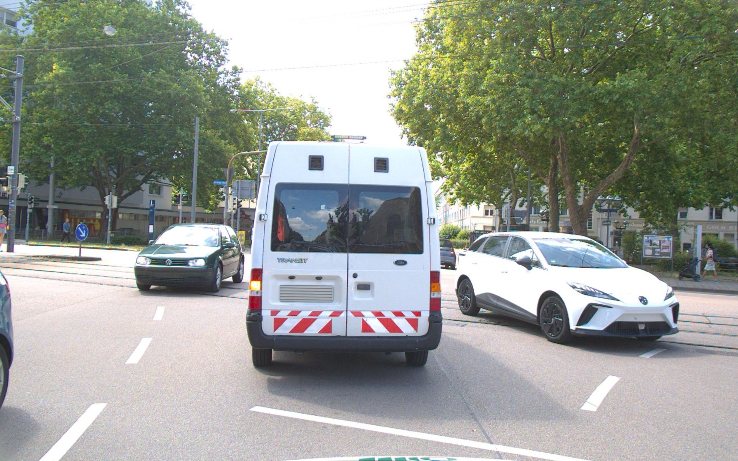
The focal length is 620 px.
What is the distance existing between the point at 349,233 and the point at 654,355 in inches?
168

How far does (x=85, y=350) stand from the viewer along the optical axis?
7370 mm

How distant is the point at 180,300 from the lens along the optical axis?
12055 mm

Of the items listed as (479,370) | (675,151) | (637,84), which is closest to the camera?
(479,370)

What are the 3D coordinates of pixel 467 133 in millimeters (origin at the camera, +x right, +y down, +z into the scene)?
(5346, -5113, 35866)

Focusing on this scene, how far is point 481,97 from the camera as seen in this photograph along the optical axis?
3115 centimetres

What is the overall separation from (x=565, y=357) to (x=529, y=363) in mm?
664

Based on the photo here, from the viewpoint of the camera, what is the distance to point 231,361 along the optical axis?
6.96 meters

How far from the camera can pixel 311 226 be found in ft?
27.2

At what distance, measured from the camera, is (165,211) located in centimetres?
7836

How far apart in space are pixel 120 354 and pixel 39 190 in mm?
62310

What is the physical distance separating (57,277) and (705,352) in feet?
48.2

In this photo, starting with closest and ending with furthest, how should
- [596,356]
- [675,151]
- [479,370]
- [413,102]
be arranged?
[479,370] → [596,356] → [413,102] → [675,151]

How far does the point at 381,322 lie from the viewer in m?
5.94

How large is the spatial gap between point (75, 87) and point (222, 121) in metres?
13.3

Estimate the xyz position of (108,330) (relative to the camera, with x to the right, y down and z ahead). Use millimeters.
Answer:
(-3727, 1392, 8683)

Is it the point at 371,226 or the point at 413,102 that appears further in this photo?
the point at 413,102

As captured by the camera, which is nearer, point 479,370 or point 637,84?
point 479,370

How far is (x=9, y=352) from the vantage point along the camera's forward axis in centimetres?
484

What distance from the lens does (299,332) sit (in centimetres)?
585

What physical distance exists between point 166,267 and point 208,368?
24.8ft

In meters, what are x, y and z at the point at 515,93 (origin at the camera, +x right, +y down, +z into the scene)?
(6.48, -5.87, 28.67)
